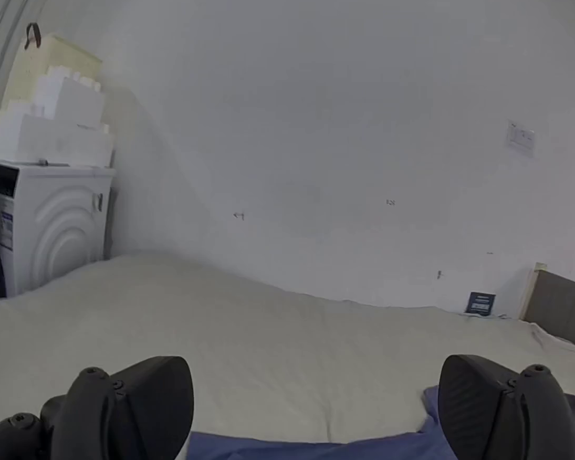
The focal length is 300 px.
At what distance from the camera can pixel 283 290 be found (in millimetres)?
1240

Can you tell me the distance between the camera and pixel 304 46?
1.192 meters

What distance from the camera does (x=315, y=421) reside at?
0.498m

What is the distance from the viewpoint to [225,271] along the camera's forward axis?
1337 mm

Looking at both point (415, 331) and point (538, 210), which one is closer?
point (415, 331)

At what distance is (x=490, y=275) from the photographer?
130.5cm

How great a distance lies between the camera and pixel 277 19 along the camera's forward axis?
3.853ft

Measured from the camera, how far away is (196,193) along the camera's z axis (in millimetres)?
1300

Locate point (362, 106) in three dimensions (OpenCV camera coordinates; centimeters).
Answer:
(32.8, -55.3, 122.4)

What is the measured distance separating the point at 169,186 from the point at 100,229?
374 millimetres

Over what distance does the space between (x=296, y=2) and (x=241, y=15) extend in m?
0.274

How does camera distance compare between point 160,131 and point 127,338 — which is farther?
point 160,131

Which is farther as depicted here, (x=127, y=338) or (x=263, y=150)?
(x=263, y=150)

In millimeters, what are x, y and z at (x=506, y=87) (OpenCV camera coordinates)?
(1154, -764, 1171)

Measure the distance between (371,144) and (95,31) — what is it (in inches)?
64.23

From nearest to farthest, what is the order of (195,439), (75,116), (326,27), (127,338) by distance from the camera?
(195,439) < (127,338) < (75,116) < (326,27)

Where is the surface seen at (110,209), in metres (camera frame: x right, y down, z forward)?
(-0.885, -0.094, 1.328)

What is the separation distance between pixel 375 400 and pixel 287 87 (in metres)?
1.219

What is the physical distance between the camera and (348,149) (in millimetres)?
1253

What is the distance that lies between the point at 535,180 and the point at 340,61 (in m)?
1.231

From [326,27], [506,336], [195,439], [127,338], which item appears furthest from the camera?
[326,27]

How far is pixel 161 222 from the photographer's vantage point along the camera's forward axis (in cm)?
132.4

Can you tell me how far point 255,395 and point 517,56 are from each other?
6.459 ft
